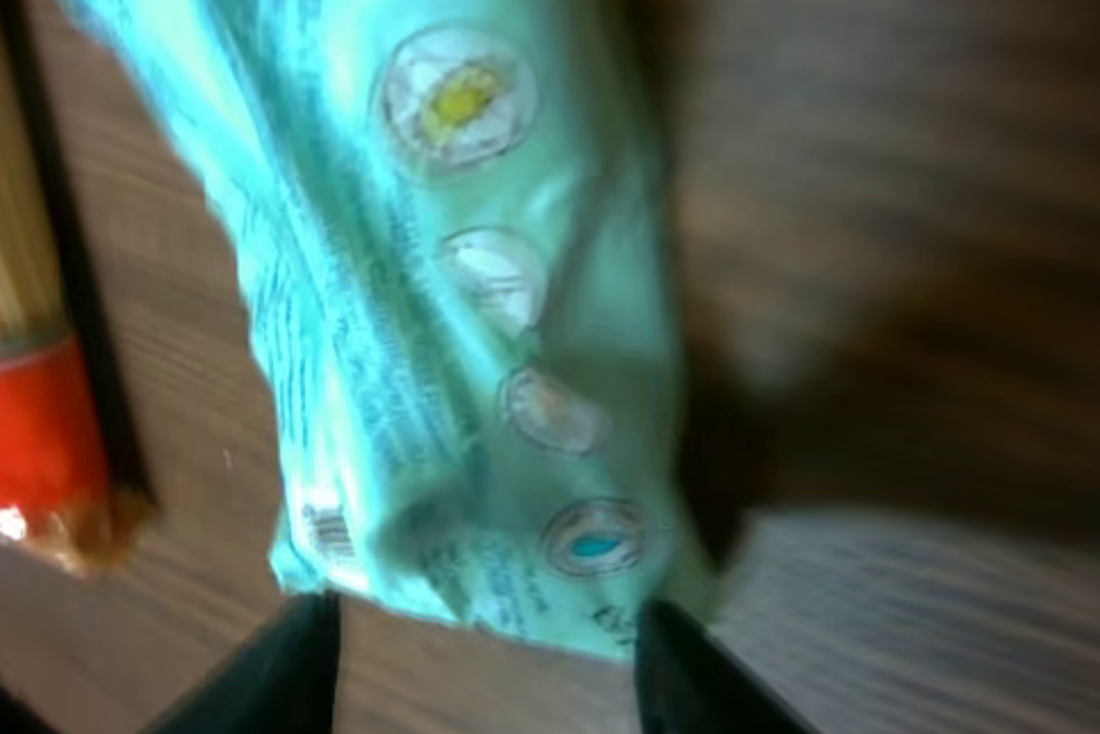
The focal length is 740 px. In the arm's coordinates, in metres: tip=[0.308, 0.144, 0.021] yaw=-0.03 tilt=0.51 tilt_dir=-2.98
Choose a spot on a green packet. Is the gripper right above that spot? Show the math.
Green packet: at (449, 299)
Going straight down, the gripper lands at: (492, 629)
Error right in the image ≈ -0.008 m
Error up in the image ≈ 0.044 m
Image right, in the arm's axes = (cos(yaw), sin(yaw)) = (cos(-0.03), sin(-0.03)) = (1.000, -0.030)
Image up, in the arm's axes = (-sin(yaw), cos(yaw)) = (0.030, 1.000)
Move = error right × image right + error up × image up = -0.008 × (1.000, -0.030) + 0.044 × (0.030, 1.000) = (-0.007, 0.044) m
New position = tip + move = (0.308, 0.144) + (-0.007, 0.044) = (0.301, 0.188) m
Length of the move = √((-0.007)² + 0.044²) = 0.045 m
Lined up (within 0.02 m)? 0.045 ≥ 0.02, so no
